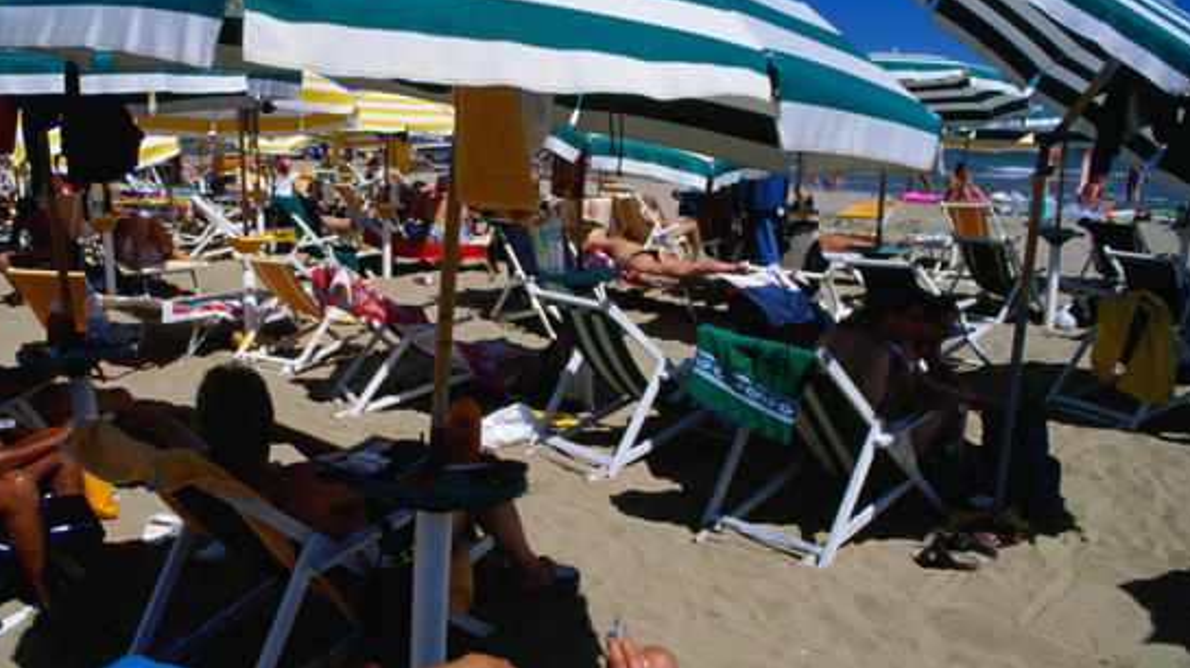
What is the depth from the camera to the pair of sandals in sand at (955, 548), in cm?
375.4
